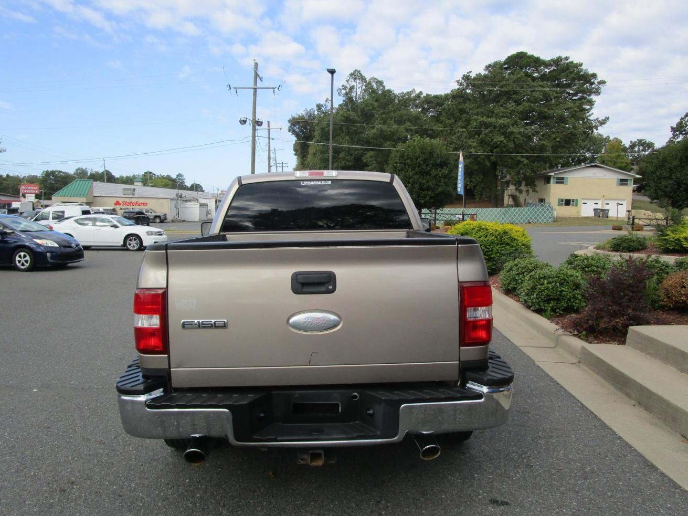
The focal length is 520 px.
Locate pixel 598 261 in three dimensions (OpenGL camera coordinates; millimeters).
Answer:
(3810, -54, -7824)

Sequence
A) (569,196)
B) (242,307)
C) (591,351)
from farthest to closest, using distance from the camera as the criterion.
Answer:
(569,196), (591,351), (242,307)

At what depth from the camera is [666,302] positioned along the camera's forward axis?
20.6 ft

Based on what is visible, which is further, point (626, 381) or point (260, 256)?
point (626, 381)

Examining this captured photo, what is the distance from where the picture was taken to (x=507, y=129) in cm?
5081

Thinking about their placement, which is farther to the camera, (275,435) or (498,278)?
(498,278)

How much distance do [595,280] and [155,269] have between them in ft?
16.2

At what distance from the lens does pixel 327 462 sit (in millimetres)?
2787

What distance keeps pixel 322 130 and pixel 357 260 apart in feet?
198

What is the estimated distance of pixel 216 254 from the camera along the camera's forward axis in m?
2.60

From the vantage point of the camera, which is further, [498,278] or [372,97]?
[372,97]

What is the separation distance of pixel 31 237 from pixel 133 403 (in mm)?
12950

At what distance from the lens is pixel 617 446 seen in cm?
362

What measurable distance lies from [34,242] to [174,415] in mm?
12854

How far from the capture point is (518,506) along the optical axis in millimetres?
2926

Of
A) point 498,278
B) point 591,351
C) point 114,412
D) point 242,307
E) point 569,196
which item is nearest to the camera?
point 242,307

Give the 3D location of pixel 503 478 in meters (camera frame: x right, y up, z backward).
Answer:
(0.98, -1.36, -3.23)

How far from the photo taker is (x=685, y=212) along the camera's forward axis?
103 ft

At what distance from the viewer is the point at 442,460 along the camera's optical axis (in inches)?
136

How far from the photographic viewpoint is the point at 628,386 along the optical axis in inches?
176

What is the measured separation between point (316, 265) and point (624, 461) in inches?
97.6

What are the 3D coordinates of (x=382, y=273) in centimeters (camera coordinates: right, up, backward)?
(19, -8, -263)

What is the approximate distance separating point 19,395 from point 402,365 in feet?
12.4
